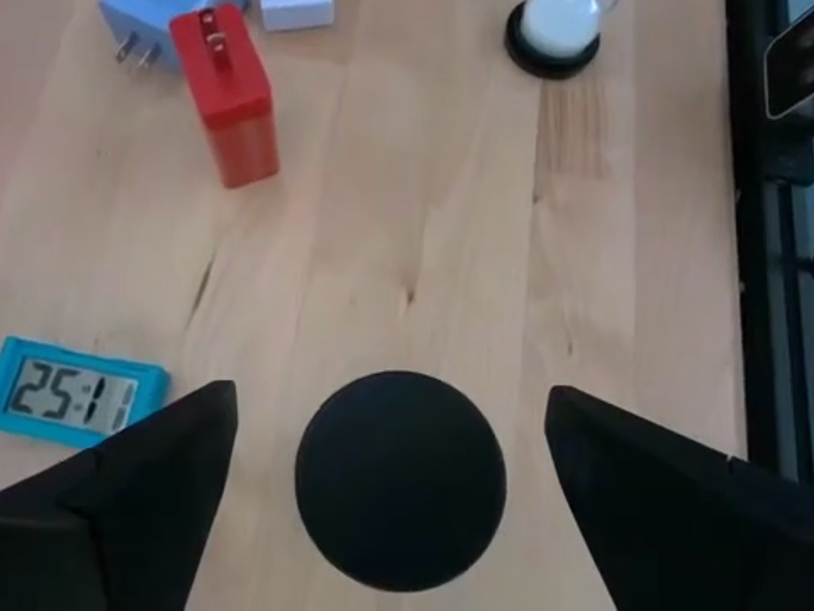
Relative to the gripper's fingertips, the hourglass is positioned 3.6 inches to the right, 3.6 inches up and 7.5 inches forward.
Lining the jaws up with the black round disc requires a translation of 0.1 inches to the right and 0.6 inches down.
Distance from the fingertips to the teal digital clock: 5.9 inches.
The separation between the fingertips and the red charger measures 5.5 inches.
